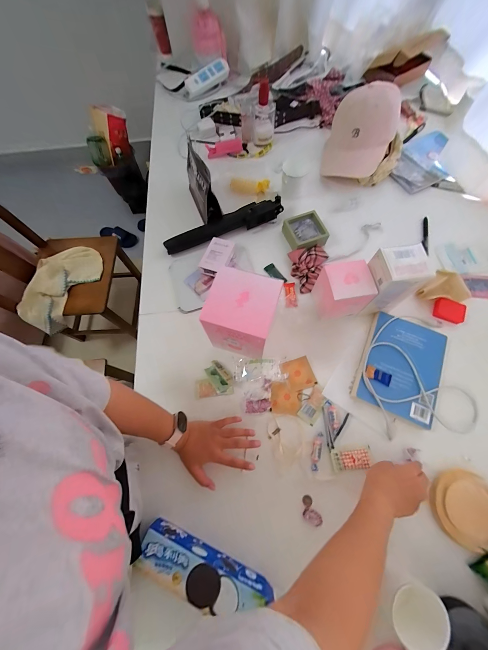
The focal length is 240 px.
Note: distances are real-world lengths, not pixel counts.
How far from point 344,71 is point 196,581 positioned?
145.8 centimetres

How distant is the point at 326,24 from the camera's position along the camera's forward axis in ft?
2.98

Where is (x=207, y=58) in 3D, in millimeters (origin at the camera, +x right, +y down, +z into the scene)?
(-129, -949, 867)

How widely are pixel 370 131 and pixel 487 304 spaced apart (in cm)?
53.2

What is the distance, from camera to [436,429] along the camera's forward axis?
48.0 cm

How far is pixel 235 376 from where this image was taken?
523mm

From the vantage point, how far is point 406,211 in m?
0.67

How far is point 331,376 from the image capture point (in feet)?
1.73

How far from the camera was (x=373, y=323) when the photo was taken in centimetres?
55.2

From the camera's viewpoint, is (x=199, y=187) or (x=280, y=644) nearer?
(x=280, y=644)

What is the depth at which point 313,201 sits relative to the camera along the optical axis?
0.70 m

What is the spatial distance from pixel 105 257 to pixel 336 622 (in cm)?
133.0

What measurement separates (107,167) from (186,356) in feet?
5.41

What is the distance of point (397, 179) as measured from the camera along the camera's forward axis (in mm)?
706

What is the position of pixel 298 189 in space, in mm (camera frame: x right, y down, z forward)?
(153, -383, 687)

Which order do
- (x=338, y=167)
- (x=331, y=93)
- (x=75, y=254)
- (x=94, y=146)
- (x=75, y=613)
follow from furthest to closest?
(x=94, y=146) → (x=75, y=254) → (x=331, y=93) → (x=338, y=167) → (x=75, y=613)

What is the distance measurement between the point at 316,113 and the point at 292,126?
0.10 metres

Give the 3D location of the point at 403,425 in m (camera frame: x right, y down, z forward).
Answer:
(0.321, 0.201, 0.490)

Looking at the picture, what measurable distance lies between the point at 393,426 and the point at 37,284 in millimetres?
1314

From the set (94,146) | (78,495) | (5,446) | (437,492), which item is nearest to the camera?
(5,446)

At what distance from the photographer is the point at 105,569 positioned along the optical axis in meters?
0.20

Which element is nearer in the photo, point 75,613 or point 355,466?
point 75,613
